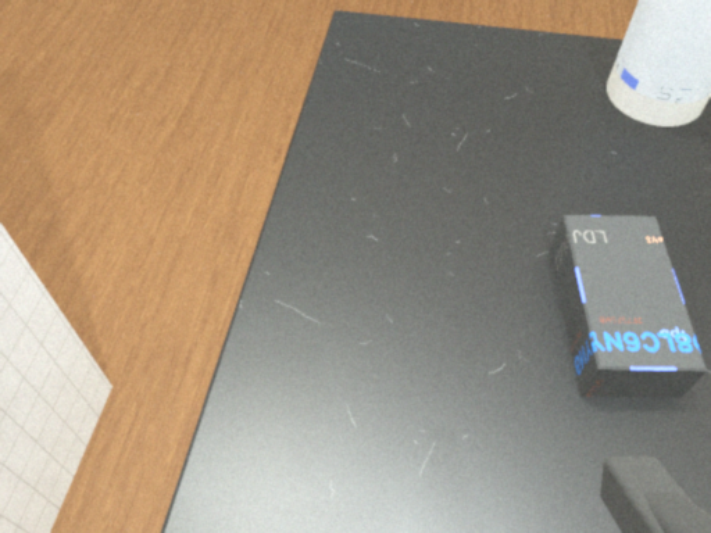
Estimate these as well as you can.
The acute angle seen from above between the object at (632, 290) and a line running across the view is 89°.
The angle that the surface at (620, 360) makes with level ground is 2°.
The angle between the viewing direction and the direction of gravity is 36°.
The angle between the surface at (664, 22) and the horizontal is 90°.
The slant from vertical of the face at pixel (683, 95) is 0°.
